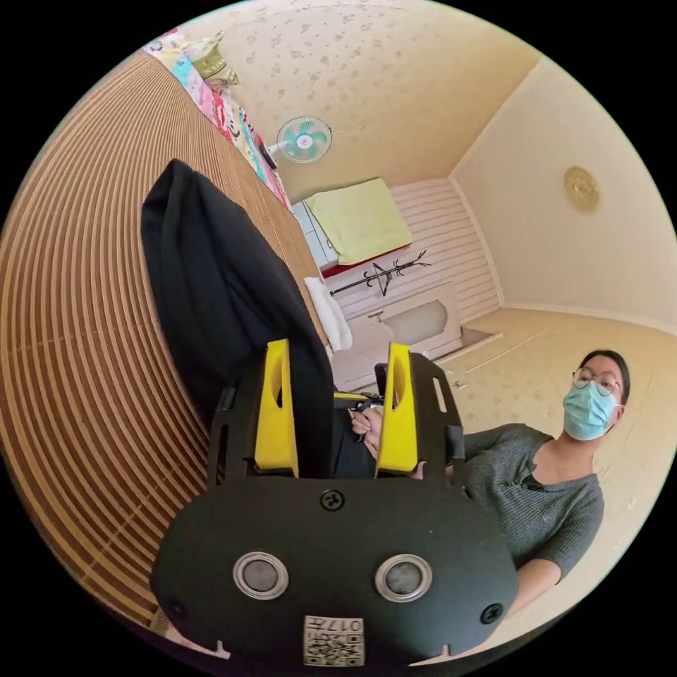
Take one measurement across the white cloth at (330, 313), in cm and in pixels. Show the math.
Real size ≈ 38.9 cm
Endpoints: (315, 278), (345, 349)
Size in pixels = sqrt((345 - 315)^2 + (349 - 278)^2) = 77 px
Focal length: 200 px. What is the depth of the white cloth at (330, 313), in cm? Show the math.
Depth = focal length * real size / size in pixels = 200 * 38.9 / 77 = 101.0 cm
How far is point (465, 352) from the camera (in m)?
2.092
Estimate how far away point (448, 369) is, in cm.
188.6
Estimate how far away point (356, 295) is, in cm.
293.3
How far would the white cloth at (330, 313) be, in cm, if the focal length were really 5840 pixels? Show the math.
Depth = focal length * real size / size in pixels = 5840 * 38.9 / 77 = 2950.3 cm
